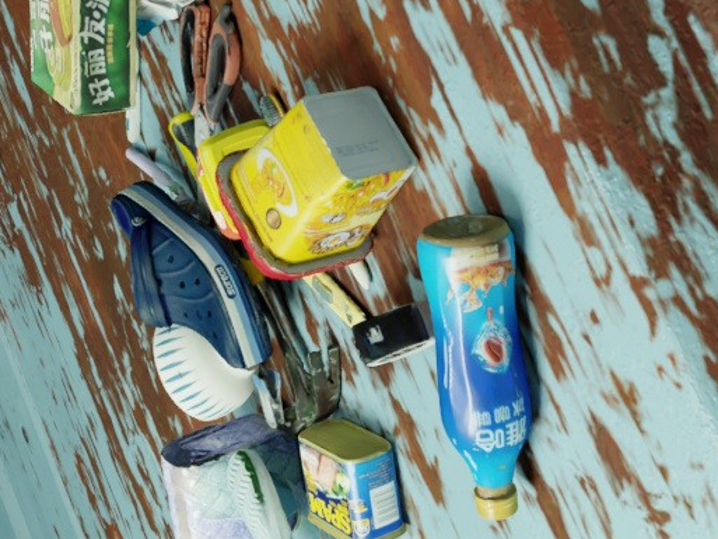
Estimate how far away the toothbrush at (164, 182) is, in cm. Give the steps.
Opposite edges: (127, 147), (194, 204)
Real size across the line of sight ~ 9.2 cm
Apparent size = sqrt((194 - 127)**2 + (204 - 147)**2) = 88 px
Focal length ~ 1280 px
Distance = focal length * real size / apparent size = 1280 * 9.2 / 88 = 133.8 cm
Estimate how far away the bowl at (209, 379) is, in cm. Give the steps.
Opposite edges: (153, 334), (246, 400)
Real size across the line of sight ~ 11.0 cm
Apparent size = sqrt((246 - 153)**2 + (400 - 334)**2) = 114 px
Distance = focal length * real size / apparent size = 1280 * 11.0 / 114 = 123.5 cm
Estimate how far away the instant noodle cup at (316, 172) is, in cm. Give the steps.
Opposite edges: (238, 234), (404, 136)
Real size across the line of sight ~ 14.6 cm
Apparent size = sqrt((404 - 238)**2 + (234 - 136)**2) = 193 px
Distance = focal length * real size / apparent size = 1280 * 14.6 / 193 = 96.8 cm
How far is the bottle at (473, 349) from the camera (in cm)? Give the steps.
Opposite edges: (462, 214), (496, 520)
Real size across the line of sight ~ 21.5 cm
Apparent size = sqrt((496 - 462)**2 + (520 - 214)**2) = 308 px
Distance = focal length * real size / apparent size = 1280 * 21.5 / 308 = 89.4 cm
